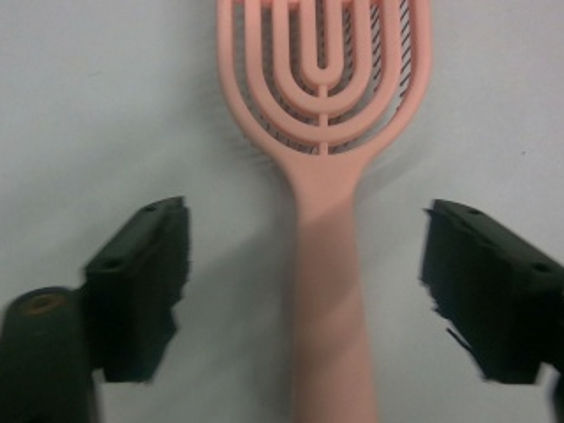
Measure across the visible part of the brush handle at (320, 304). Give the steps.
Physical size ≈ 2.2 cm
Opposite edges: (295, 304), (362, 304)
Size in the image = 362 − 295 = 67 px
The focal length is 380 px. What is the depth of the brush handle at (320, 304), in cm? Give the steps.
Depth = focal length × physical size / size in the image = 380 × 2.2 / 67 = 12.5 cm
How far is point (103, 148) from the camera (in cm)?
16.1
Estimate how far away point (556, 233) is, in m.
0.157
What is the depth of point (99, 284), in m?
0.068
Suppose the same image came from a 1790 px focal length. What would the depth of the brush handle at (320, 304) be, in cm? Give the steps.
Depth = focal length × physical size / size in the image = 1790 × 2.2 / 67 = 58.8 cm
